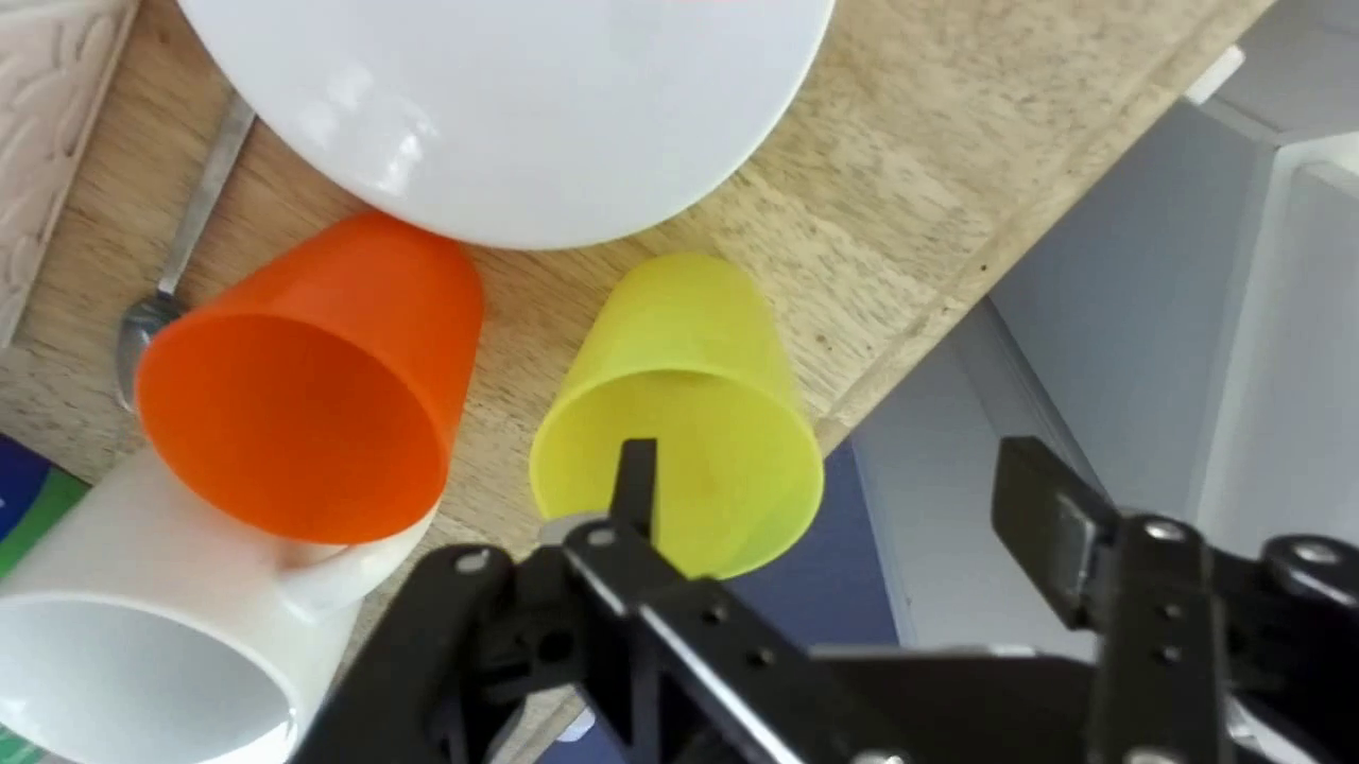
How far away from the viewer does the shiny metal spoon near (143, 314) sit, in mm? About 267 millimeters.
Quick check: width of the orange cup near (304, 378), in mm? It measures about 96 millimeters.
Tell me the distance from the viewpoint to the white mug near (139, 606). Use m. Looks like 0.198 meters.
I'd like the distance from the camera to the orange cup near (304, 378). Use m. About 0.241 meters.
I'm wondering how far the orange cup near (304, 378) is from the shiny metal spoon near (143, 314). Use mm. Approximately 75 millimeters.
